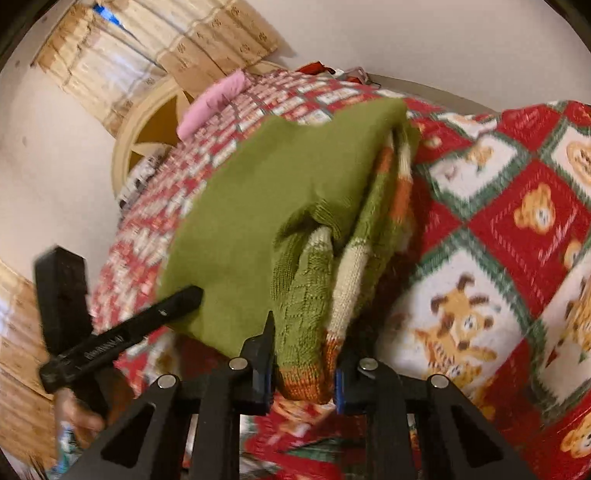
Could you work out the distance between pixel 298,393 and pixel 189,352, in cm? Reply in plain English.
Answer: From pixel 298,393 to pixel 189,352 it is 19.4 cm.
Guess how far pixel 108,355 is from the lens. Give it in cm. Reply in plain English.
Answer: The distance between the lens and pixel 108,355 is 10.4 cm.
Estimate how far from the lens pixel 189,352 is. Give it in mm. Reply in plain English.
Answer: Measured from the camera, pixel 189,352 is 217 mm away.
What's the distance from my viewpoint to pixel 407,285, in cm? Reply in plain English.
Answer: The estimated depth of pixel 407,285 from the camera is 12.9 cm.
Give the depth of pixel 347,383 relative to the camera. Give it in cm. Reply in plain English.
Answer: Pixel 347,383 lies at roughly 6.7 cm from the camera.
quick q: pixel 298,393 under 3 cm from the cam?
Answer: No
